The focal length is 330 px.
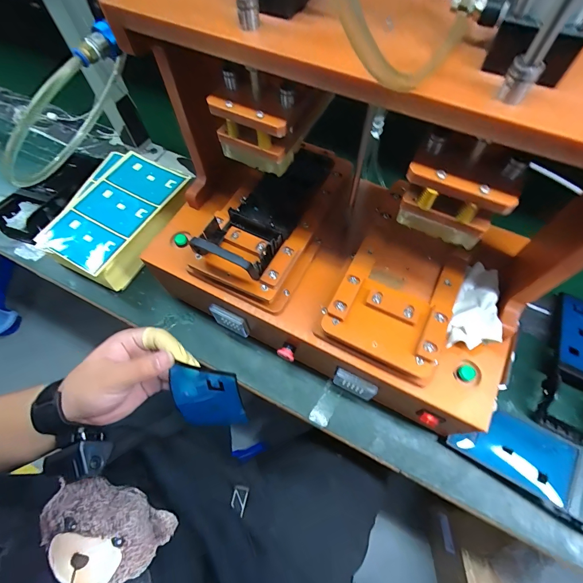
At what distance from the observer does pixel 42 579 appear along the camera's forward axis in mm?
241

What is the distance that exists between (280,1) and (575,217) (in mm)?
339

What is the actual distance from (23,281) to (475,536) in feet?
5.576

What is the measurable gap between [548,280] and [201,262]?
0.364 m

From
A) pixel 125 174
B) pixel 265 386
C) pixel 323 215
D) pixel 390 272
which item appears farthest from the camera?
pixel 125 174

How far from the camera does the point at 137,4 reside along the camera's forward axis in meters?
0.238

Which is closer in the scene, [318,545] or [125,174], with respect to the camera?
[318,545]

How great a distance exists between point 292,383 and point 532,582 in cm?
74.9

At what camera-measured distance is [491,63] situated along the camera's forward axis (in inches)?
8.08

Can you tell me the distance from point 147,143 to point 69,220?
0.254m

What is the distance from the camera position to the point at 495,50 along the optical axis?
0.198m

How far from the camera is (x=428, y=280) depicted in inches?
14.80

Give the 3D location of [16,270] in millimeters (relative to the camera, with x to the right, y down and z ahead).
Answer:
(-1019, -78, 1213)

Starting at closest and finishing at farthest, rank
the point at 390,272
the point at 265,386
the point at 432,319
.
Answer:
the point at 432,319 < the point at 390,272 < the point at 265,386

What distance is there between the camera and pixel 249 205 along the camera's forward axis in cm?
41.8

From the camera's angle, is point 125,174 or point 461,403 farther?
point 125,174

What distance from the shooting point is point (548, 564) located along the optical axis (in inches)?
26.76

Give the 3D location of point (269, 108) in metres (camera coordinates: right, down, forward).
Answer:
(-0.019, -0.162, 0.289)

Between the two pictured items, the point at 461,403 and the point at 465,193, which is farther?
the point at 461,403

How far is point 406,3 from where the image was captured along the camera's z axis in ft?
0.777

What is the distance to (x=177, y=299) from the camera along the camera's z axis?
0.531 m

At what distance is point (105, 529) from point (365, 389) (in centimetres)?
30.0

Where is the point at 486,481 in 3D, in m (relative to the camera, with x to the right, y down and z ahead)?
(0.244, 0.238, 0.408)
